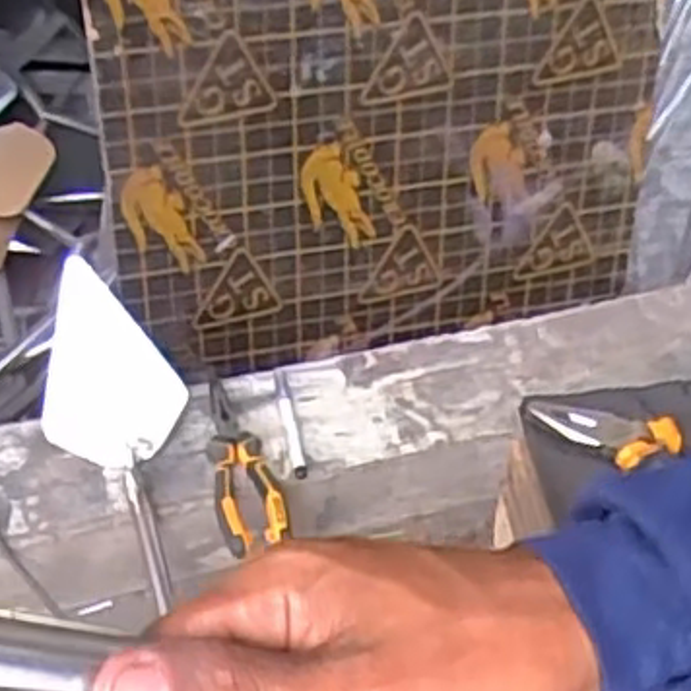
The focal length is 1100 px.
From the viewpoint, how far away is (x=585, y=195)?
1179 millimetres

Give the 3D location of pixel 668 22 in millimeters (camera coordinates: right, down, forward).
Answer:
(307, -306, 1146)

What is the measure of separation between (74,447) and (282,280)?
0.284 meters

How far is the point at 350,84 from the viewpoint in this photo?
1.045 m

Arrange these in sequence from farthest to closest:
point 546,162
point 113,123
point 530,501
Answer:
point 546,162
point 113,123
point 530,501

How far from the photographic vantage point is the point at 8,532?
872 mm

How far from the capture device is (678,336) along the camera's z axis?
113.1cm

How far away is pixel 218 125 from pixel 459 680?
81.5 cm

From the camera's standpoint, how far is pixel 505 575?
28.2 cm

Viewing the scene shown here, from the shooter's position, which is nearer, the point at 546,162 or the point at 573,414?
the point at 573,414

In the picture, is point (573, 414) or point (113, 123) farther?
point (113, 123)

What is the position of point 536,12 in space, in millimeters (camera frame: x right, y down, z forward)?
(172, -301, 1080)

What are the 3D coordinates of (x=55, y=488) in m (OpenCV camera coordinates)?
(-0.246, 0.121, 0.906)

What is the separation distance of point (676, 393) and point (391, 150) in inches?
17.75

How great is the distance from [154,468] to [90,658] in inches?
27.41

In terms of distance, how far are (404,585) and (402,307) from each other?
0.905 meters

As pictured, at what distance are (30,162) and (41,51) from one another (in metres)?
0.227

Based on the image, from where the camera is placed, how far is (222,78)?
0.993 metres

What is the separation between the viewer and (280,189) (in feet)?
3.490

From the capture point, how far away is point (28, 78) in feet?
5.291

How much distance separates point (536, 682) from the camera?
267mm

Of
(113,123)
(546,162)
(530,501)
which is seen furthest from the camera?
(546,162)
